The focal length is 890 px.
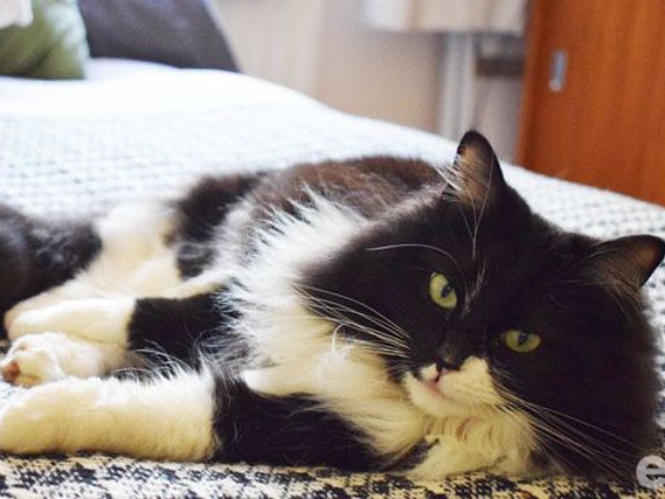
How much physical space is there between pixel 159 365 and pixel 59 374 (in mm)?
129

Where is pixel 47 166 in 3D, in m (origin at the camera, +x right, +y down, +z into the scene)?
(-0.53, -0.15, 1.64)

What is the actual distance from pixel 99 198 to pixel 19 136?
29cm

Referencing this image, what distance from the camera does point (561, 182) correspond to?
192 cm

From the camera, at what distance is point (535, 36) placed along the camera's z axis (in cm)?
330

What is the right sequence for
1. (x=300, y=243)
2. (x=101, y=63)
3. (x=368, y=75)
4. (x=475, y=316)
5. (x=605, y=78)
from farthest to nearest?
(x=368, y=75), (x=605, y=78), (x=101, y=63), (x=300, y=243), (x=475, y=316)

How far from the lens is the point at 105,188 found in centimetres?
161

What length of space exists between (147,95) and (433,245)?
1305 millimetres

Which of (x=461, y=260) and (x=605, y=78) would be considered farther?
(x=605, y=78)

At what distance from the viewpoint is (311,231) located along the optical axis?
1271 millimetres

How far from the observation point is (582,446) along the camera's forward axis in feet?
3.05

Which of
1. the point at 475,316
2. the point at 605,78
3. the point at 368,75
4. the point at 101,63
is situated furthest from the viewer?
the point at 368,75

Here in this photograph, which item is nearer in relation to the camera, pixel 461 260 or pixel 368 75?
pixel 461 260

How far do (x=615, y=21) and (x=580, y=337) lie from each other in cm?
232

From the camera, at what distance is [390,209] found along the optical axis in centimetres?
119

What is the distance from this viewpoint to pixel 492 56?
11.8 ft

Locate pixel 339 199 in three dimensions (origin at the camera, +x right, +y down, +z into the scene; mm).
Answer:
(10, -75, 1324)

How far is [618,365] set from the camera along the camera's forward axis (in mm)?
985

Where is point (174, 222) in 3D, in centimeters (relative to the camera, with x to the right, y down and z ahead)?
(-27, -5, 150)

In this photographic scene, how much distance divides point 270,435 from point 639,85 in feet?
7.76

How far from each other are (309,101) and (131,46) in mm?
591

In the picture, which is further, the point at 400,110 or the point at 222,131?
the point at 400,110

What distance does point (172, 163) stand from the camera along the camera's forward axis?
1754 mm
